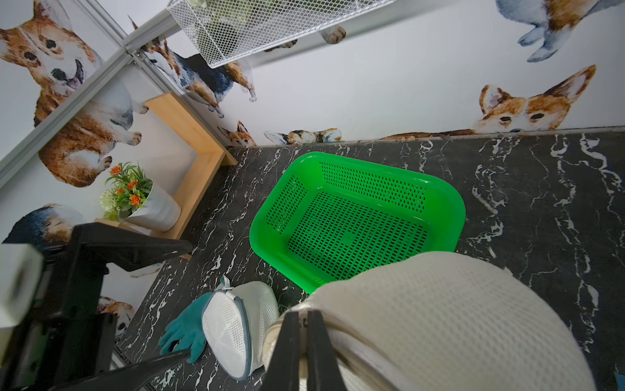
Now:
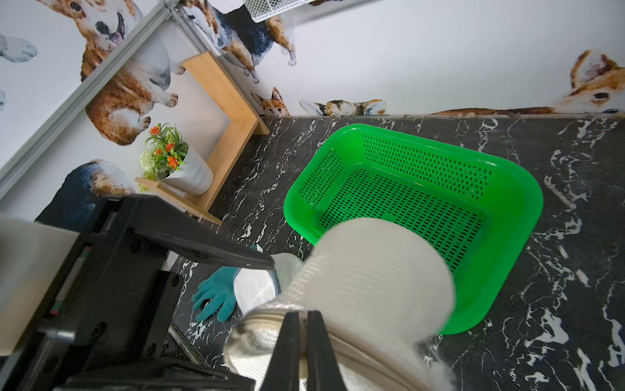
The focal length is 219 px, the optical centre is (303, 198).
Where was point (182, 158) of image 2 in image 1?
[145, 195]
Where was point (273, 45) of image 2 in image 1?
[234, 84]
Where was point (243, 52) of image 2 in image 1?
[206, 90]
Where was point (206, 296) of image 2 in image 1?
[175, 337]
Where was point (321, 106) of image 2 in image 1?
[284, 135]
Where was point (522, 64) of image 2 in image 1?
[443, 96]
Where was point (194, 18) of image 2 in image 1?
[156, 61]
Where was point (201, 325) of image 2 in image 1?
[170, 371]
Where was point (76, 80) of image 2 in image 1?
[28, 126]
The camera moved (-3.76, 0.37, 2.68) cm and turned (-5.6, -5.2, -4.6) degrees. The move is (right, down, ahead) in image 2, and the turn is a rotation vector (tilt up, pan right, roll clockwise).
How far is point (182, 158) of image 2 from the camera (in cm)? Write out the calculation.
In image 1: (145, 195)
Lens distortion: small
Without the rotation = (145, 195) rotated by (5.6, 5.2, 4.6) degrees = (174, 163)
Disparity in x = 174 - 182 = -8 px, too small to triangulate
Depth ≈ 61.3 cm
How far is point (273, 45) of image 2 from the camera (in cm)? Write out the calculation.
In image 1: (234, 84)
Lens distortion: small, but non-square pixels can throw off triangulation
Depth ≈ 61.5 cm
